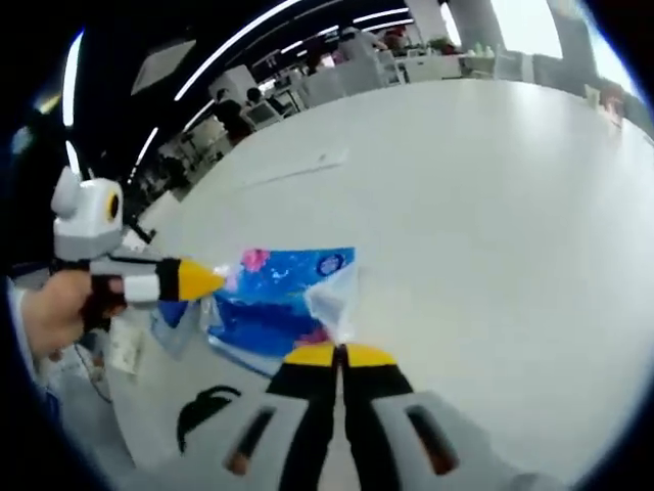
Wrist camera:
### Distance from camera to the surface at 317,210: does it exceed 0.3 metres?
nope

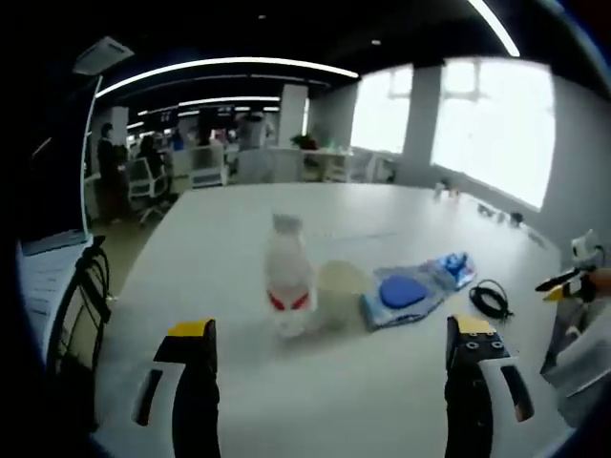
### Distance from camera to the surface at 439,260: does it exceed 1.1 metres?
nope

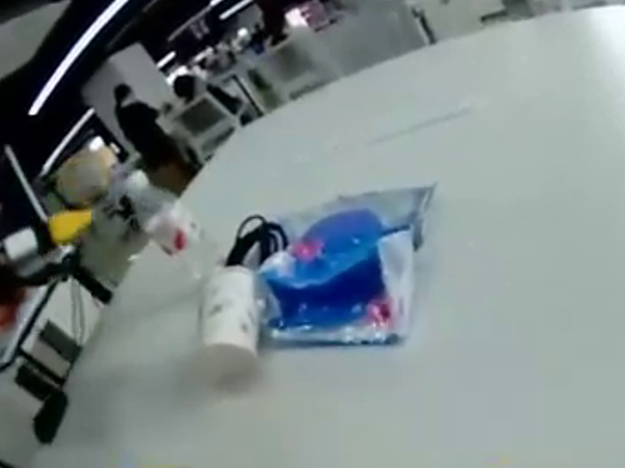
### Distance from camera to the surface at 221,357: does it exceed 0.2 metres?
yep

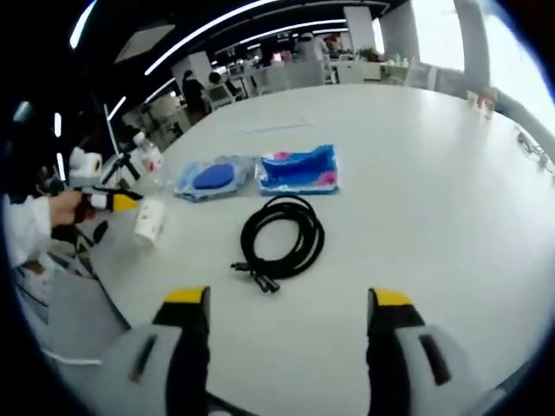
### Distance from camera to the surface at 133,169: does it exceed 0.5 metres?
yep

